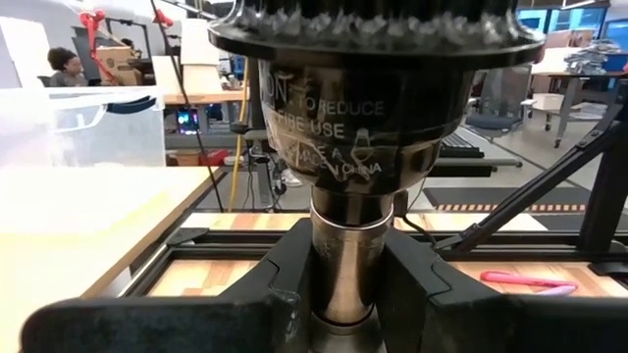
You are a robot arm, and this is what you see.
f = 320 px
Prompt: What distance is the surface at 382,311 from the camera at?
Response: 0.090 meters

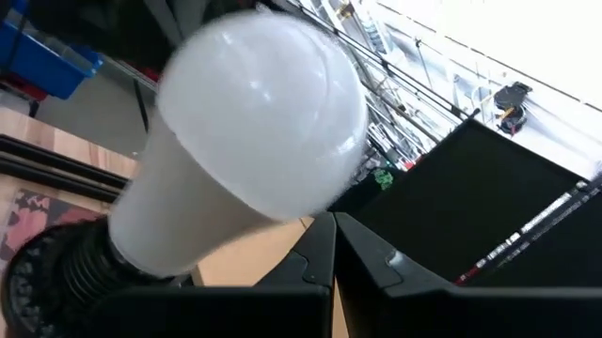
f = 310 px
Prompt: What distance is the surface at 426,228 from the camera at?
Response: 1.194 meters

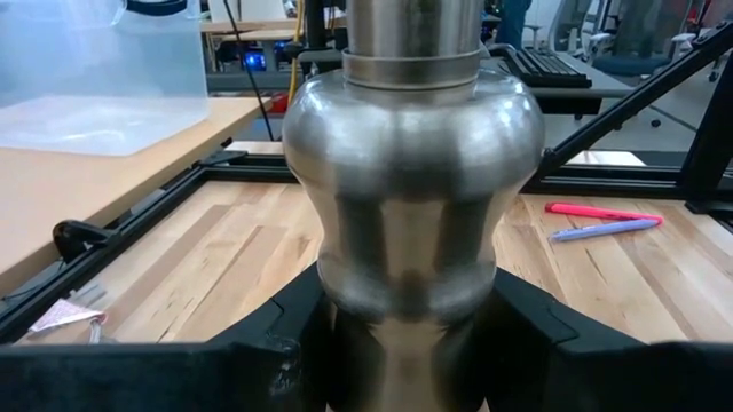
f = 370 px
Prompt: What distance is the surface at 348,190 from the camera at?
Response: 0.061 meters

